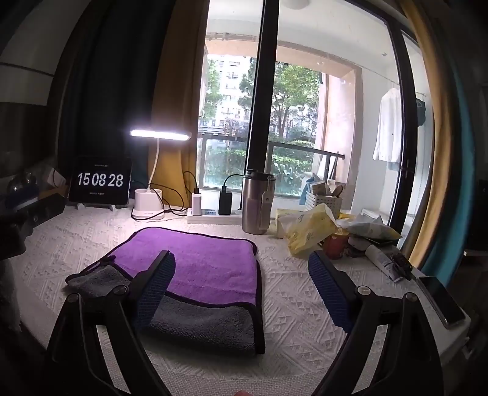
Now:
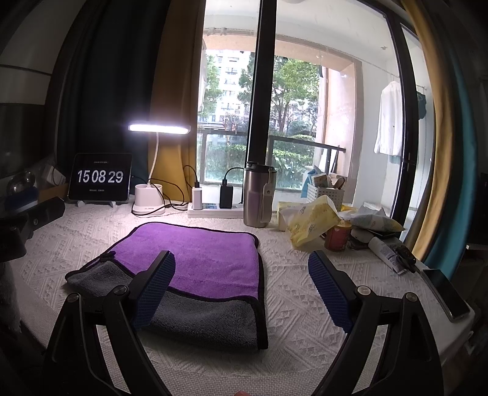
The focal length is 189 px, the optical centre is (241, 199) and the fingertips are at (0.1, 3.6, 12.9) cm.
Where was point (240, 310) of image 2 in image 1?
[238, 316]
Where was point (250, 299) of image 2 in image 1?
[248, 305]
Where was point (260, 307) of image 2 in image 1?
[258, 313]
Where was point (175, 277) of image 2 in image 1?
[174, 282]
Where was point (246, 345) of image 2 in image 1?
[244, 350]
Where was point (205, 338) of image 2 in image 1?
[204, 342]
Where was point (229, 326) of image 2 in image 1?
[228, 331]
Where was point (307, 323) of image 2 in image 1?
[303, 329]
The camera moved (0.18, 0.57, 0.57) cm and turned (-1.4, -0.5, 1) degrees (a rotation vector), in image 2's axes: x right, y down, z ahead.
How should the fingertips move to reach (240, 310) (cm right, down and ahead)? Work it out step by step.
Same point in image 1: (238, 316)
Lens distortion: too large to triangulate
Depth by eye ≈ 18.9 cm
Right of the camera ≈ -0.1 cm
Down from the camera ≈ 12.8 cm
From the fingertips = (right, down, depth) - fingertips = (-0.1, 12.8, 18.9) - (0.1, 3.6, 12.9) = (-0.2, 9.2, 6.0) cm
Between the fingers? no
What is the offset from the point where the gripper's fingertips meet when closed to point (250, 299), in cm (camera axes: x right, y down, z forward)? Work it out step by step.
Same point in image 1: (248, 305)
Lens distortion: too large to triangulate
Depth by eye ≈ 20.7 cm
Right of the camera ≈ 1.2 cm
Down from the camera ≈ 12.2 cm
From the fingertips = (right, down, depth) - fingertips = (1.2, 12.2, 20.7) - (0.1, 3.6, 12.9) = (1.1, 8.6, 7.8) cm
Between the fingers? no
